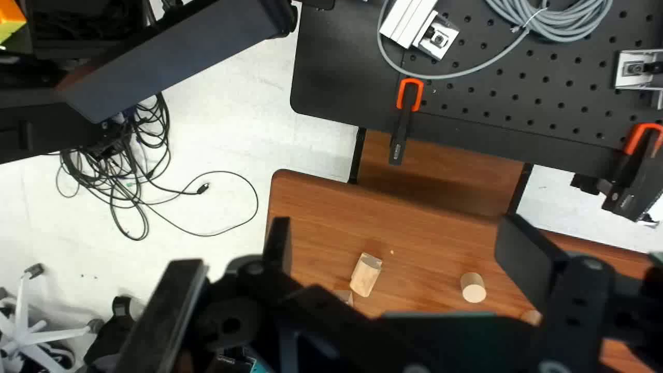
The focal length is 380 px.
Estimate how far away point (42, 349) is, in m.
2.03
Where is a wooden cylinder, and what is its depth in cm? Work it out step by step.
Pixel: (473, 288)
Opposite edges: (469, 272), (476, 302)
Size in pixels = sqrt((476 - 469)^2 + (302 - 272)^2) = 31 px
Actual size ≈ 4.0 cm
Depth = focal length * actual size / size in pixels = 380 * 4.0 / 31 = 49.0 cm
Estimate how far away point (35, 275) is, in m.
1.94
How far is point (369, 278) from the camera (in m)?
0.54
